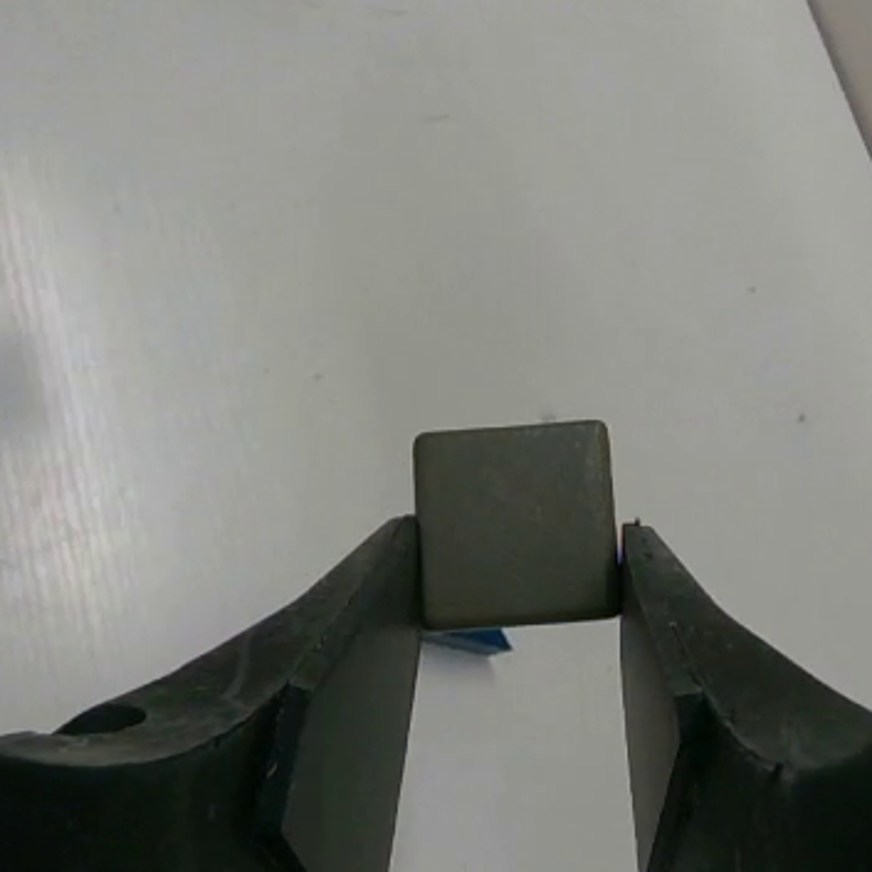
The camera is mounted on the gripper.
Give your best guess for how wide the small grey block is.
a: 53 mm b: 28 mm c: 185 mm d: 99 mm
b: 28 mm

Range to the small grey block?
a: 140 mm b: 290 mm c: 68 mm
a: 140 mm

